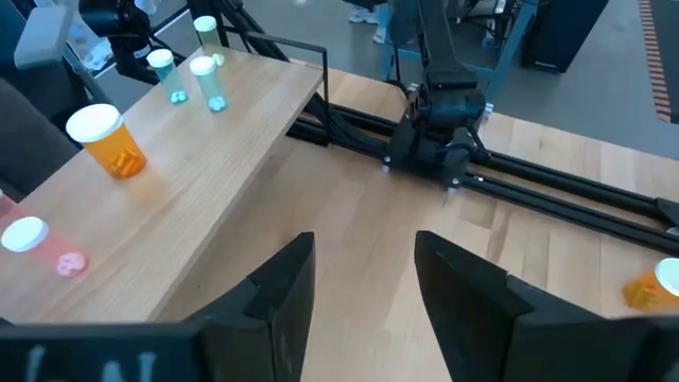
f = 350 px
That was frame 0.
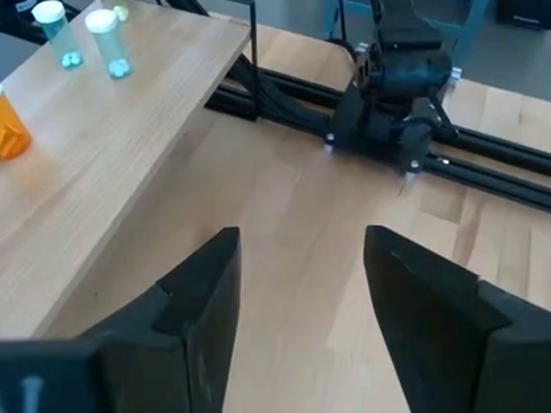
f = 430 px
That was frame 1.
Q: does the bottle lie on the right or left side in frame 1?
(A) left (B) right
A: (A) left
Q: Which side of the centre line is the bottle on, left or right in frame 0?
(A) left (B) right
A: (A) left
